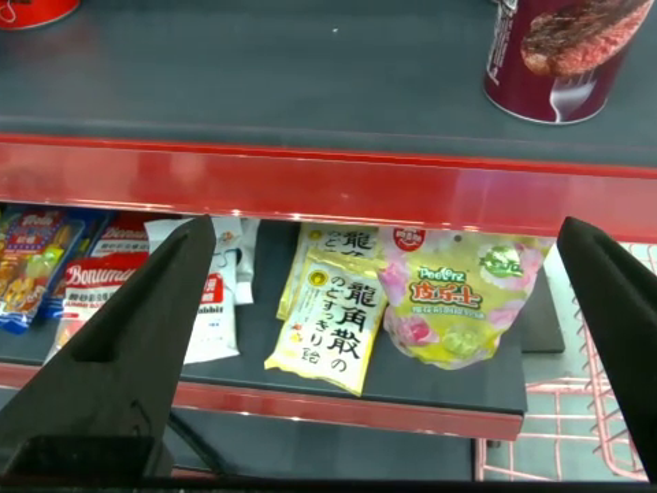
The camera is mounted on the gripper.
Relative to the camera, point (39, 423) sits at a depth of 67 millimetres.
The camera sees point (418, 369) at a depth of 592 millimetres.
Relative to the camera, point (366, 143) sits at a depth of 234 millimetres.
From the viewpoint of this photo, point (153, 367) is 91 millimetres away.
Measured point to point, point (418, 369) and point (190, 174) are 440 millimetres apart.
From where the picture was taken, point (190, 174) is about 253 millimetres away.
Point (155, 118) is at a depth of 258 millimetres.
